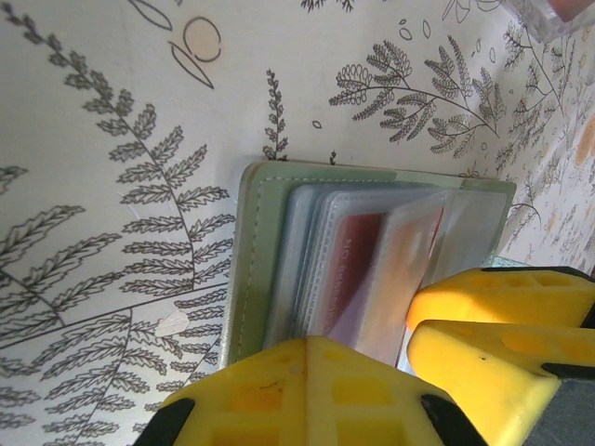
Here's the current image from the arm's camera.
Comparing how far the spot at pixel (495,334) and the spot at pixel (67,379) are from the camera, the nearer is the spot at pixel (67,379).
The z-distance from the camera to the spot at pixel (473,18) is 4.7in.
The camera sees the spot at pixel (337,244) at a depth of 3.5in.
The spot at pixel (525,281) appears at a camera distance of 5.4in.
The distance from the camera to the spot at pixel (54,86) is 2.1in.
